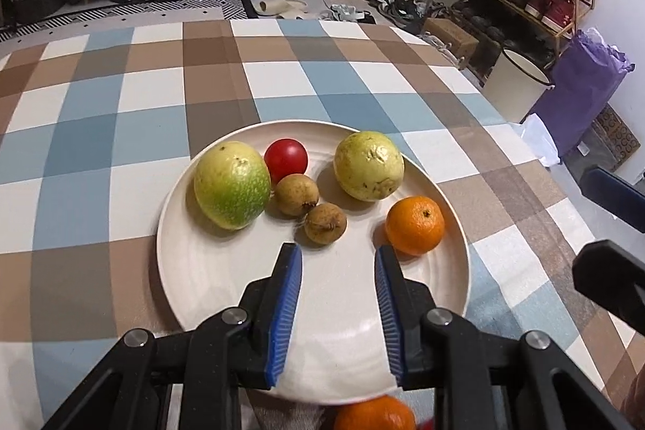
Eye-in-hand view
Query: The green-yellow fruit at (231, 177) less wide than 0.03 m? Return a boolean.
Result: false
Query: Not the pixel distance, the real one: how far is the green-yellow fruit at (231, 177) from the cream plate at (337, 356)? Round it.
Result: 0.12 m
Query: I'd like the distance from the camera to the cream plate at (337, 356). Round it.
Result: 0.16 m
